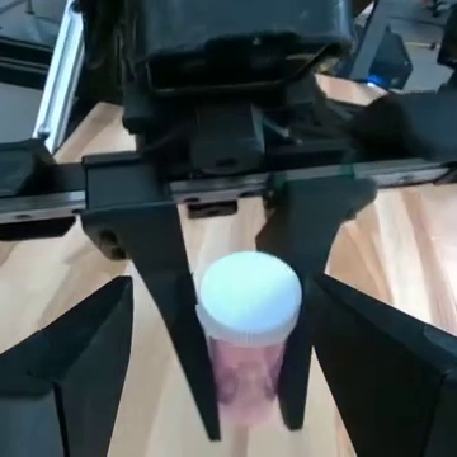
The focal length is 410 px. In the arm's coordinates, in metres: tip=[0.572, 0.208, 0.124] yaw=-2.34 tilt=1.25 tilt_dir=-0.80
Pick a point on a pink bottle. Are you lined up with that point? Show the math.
Pink bottle: pixel (249, 305)
Where the gripper would land if lowered vertically: (226, 317)
Error right in the picture: about 0.006 m
Error up in the picture: about 0.003 m
Picture right, in the arm's axes = (cos(yaw), sin(yaw)) = (cos(-2.34), sin(-2.34)) = (-0.696, -0.718)
Picture up, in the arm's axes = (-sin(yaw), cos(yaw)) = (0.718, -0.696)
Move = error right * picture right + error up * picture up = 0.006 * (-0.696, -0.718) + 0.003 * (0.718, -0.696) = (-0.002, -0.006) m
New position = tip + move = (0.572, 0.208) + (-0.002, -0.006) = (0.570, 0.202) m
Distance to move = sqrt((-0.002)^2 + (-0.006)^2) = 0.006 m
Lined up (within 0.02 m)? 0.006 < 0.02, so yes
